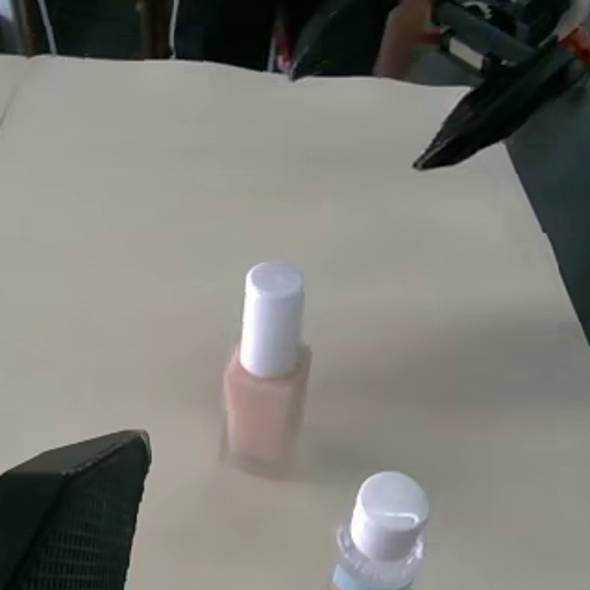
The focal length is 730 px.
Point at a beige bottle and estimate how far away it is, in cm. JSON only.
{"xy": [267, 376], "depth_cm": 30.3}
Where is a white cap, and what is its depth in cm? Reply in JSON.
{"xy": [389, 518], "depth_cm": 22.5}
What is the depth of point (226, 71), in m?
0.692
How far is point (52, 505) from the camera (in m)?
0.071
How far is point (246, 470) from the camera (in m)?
0.347
